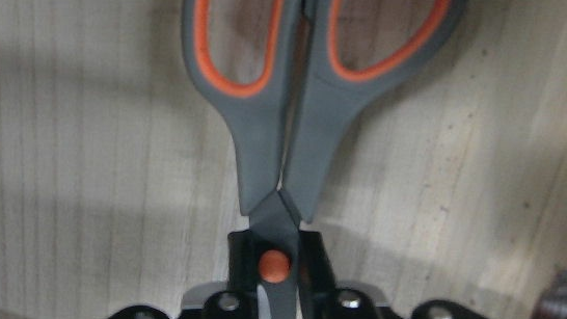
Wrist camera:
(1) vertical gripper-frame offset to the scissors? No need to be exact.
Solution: 30 mm up.
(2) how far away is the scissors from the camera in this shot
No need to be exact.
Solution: ~148 mm.
